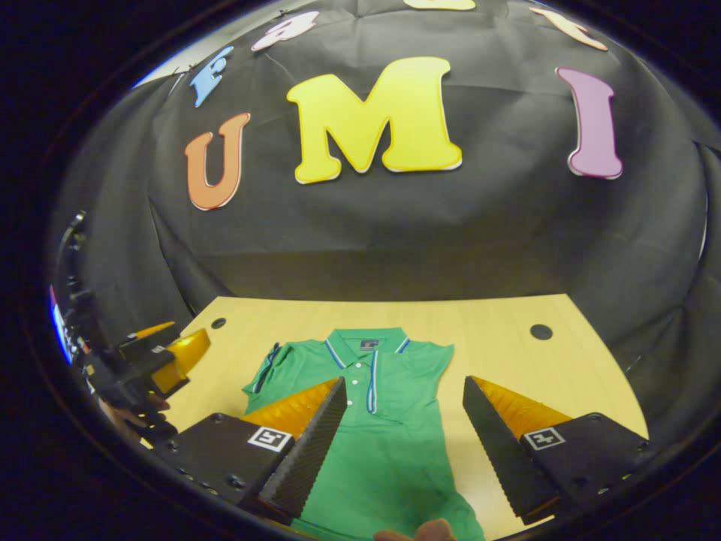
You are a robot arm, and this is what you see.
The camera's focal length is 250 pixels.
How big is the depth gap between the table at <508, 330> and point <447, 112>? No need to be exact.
11 cm more distance.
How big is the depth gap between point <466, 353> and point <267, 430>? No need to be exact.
34 cm more distance.
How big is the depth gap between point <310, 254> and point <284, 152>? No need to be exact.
11 cm more distance.
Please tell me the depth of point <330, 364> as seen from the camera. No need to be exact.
Roughly 43 cm from the viewpoint.
